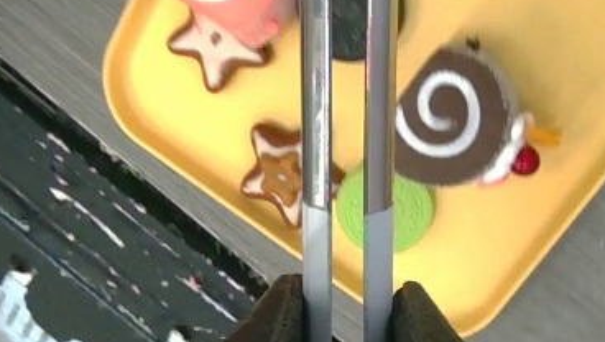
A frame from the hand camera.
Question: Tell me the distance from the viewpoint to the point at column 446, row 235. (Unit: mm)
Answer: 325

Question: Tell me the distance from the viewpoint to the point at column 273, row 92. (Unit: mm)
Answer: 337

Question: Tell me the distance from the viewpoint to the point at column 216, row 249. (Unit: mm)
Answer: 374

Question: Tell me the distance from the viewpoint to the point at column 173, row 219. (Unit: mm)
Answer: 378

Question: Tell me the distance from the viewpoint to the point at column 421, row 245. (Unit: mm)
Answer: 330

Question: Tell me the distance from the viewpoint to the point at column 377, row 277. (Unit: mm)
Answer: 119

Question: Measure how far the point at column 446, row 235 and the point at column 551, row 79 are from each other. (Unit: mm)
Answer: 84

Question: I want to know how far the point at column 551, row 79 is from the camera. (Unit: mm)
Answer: 295

